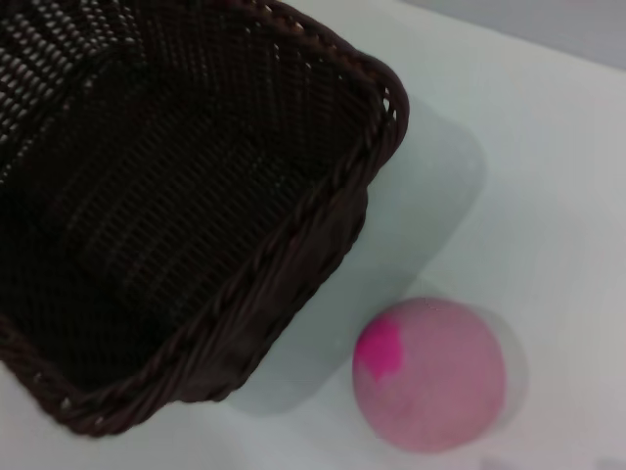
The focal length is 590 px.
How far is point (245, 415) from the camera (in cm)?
39.5
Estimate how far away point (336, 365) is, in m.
0.40
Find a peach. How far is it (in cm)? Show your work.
Location: (430, 371)
Endpoints: (352, 375), (506, 375)
Apparent size = 506 - 352 = 154 px
Real size ≈ 9.6 cm
Depth = focal length × real size / apparent size = 590 × 9.6 / 154 = 36.8 cm
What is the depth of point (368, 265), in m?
0.41
